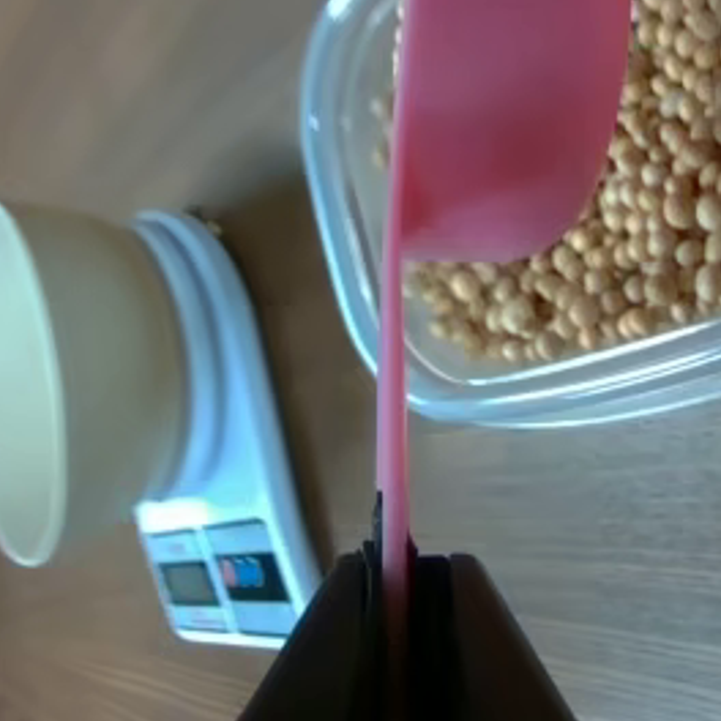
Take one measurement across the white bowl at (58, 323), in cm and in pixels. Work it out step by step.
True size ≈ 13.6 cm
Edges: (64, 214), (64, 547)
Apparent size = 547 − 214 = 333 px
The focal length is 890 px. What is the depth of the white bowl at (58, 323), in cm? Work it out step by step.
Distance from the camera = focal length × true size ÷ apparent size = 890 × 13.6 ÷ 333 = 36.3 cm
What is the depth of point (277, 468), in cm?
38.6
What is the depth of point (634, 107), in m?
0.20
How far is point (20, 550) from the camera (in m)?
0.40
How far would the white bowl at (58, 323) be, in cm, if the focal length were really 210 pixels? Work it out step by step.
Distance from the camera = focal length × true size ÷ apparent size = 210 × 13.6 ÷ 333 = 8.6 cm
